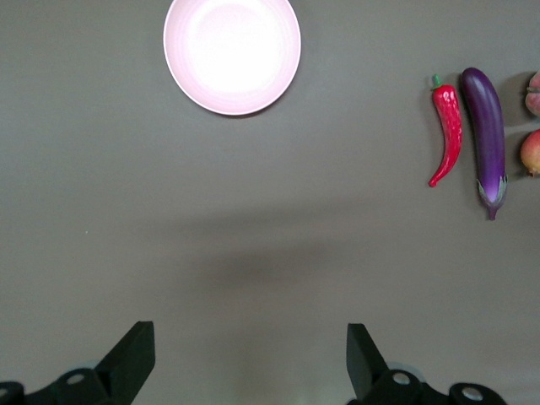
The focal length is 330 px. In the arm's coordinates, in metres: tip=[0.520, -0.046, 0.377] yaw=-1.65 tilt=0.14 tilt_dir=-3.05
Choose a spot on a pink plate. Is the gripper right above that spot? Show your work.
Pink plate: at (232, 55)
Going straight down, the gripper lands at: (260, 191)
Error right in the picture ≈ -0.035 m
Error up in the picture ≈ 0.208 m
Picture right, in the arm's axes = (cos(yaw), sin(yaw)) = (cos(-1.65), sin(-1.65)) = (-0.079, -0.997)
Picture up, in the arm's axes = (-sin(yaw), cos(yaw)) = (0.997, -0.079)
Move = error right × picture right + error up × picture up = -0.035 × (-0.079, -0.997) + 0.208 × (0.997, -0.079) = (0.210, 0.018) m
Target = tip + move = (0.520, -0.046) + (0.210, 0.018) = (0.730, -0.028) m
Length of the move = √(0.210² + 0.018²) = 0.211 m
Lined up (within 0.02 m)? 0.211 ≥ 0.02, so no
